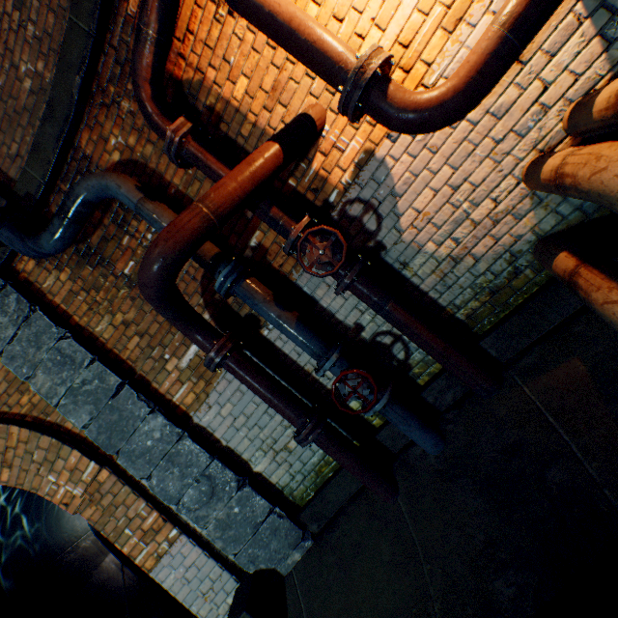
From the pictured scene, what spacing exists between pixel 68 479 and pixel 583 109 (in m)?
4.95

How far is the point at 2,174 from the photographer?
10.4ft

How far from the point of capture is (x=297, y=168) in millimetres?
2477

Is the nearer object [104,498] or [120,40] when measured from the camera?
[120,40]

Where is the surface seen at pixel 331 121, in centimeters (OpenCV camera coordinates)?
(17, -138, 228)

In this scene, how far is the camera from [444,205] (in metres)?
2.23

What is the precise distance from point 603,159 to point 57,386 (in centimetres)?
429

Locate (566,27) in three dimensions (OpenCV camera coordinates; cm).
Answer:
(138, -151, 165)

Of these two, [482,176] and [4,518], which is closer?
[482,176]

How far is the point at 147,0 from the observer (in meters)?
2.01

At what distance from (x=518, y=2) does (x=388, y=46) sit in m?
0.77

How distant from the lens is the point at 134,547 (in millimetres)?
3246

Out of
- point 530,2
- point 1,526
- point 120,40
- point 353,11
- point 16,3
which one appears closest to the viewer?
point 530,2

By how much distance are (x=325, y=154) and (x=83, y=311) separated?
2900 mm

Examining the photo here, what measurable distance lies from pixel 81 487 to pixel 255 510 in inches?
70.3

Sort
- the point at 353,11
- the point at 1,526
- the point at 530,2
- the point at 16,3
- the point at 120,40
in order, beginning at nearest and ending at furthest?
the point at 530,2
the point at 353,11
the point at 120,40
the point at 16,3
the point at 1,526

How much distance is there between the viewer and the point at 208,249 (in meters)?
2.54

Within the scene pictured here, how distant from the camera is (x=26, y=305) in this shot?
3084mm

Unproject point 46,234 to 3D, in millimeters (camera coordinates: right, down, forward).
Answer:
(-2287, -653, 2695)

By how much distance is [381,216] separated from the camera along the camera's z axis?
7.87ft

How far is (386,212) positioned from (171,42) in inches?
78.2

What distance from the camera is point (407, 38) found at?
6.34 feet

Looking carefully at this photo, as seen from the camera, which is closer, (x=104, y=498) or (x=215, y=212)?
(x=215, y=212)
